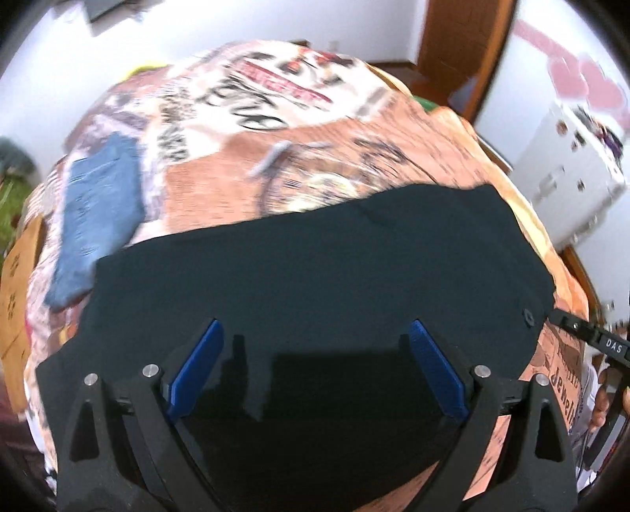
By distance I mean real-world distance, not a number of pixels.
Measured point to point, the spot at pixel <160, 180> and the spot at pixel <469, 200> are 37 cm apart.
The photo places the spot at pixel <160, 180> at a depth of 25 cm.
Seen from the camera, the spot at pixel <336, 125> lies at a depth of 31 cm.
